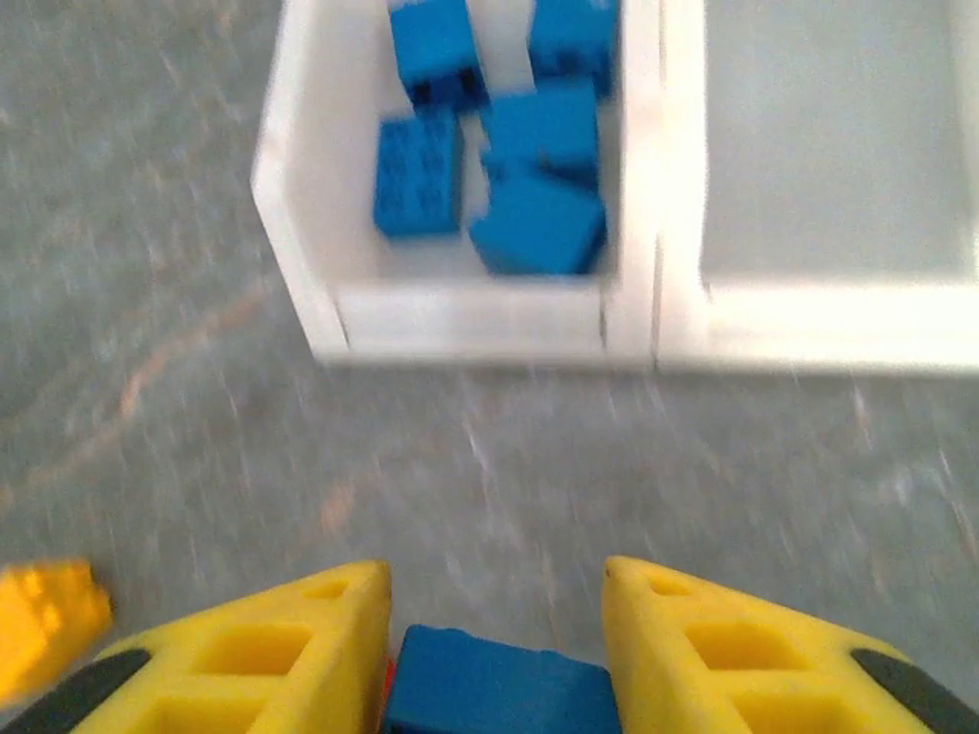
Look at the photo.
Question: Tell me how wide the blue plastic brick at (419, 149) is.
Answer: 1.3 inches

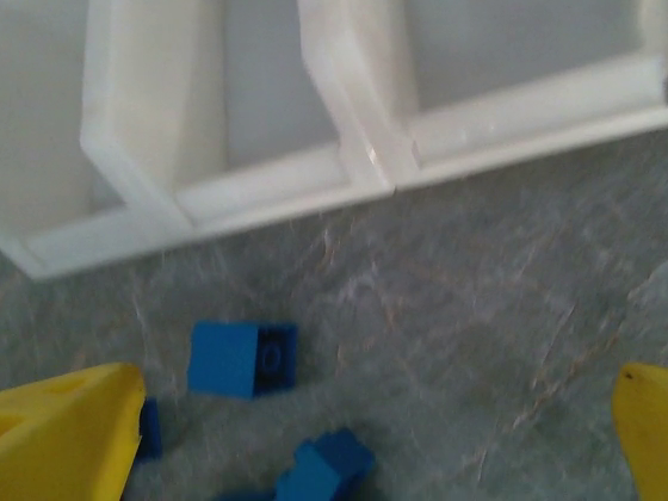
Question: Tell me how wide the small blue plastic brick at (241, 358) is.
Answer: 1.3 inches

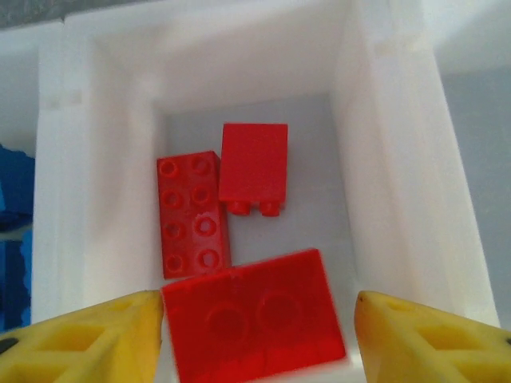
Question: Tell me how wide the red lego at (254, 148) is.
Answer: 1.2 inches

